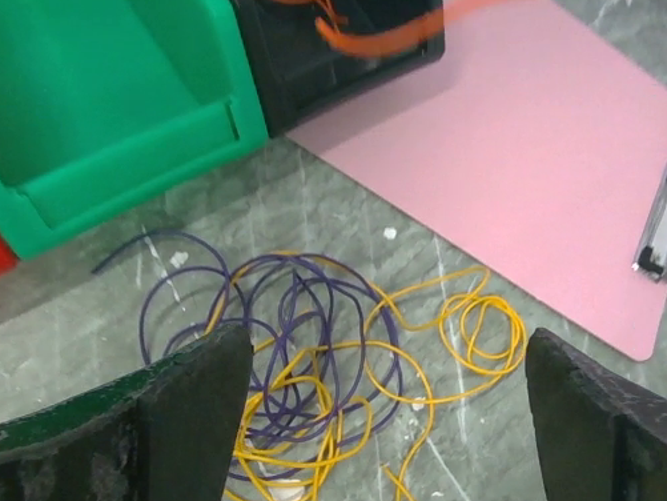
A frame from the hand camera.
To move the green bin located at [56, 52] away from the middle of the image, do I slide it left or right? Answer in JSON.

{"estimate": "left"}

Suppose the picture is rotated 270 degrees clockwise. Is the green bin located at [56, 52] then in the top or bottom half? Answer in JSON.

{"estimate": "bottom"}

